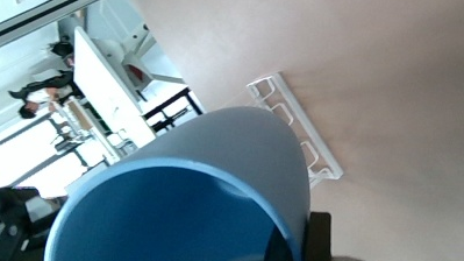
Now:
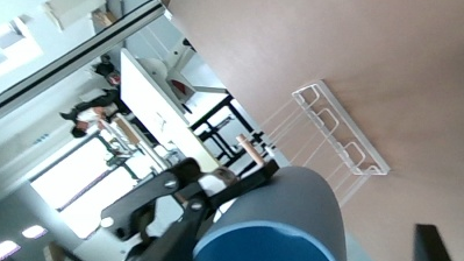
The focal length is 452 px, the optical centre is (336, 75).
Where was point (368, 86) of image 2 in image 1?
[326, 83]
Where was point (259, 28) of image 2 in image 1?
[217, 12]
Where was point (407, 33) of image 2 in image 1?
[371, 26]
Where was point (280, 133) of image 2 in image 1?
hidden
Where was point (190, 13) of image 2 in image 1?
out of view
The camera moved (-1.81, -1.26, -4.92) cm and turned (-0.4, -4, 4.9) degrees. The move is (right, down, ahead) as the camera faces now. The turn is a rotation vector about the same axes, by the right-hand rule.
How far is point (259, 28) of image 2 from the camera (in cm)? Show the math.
In image 1: (217, 12)
Lens distortion: small
Without the rotation = (217, 12) rotated by (0.4, 4, -4.9) degrees = (245, 19)
Disparity in x = 245 - 259 = -14 px
Pixels from centre = 245 - 336 = -91 px
Depth = (focal length * move right - pixels from centre * move ahead) / disparity = (452 * (-1.81) - (-91) * (-4.92)) / (-14) = (-818.12 - 447.72) / (-14) = -1265.84 / (-14) = 90.4 cm
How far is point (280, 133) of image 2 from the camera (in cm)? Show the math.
In image 1: hidden, so can't triangulate
Depth by eye ≈ 121.5 cm
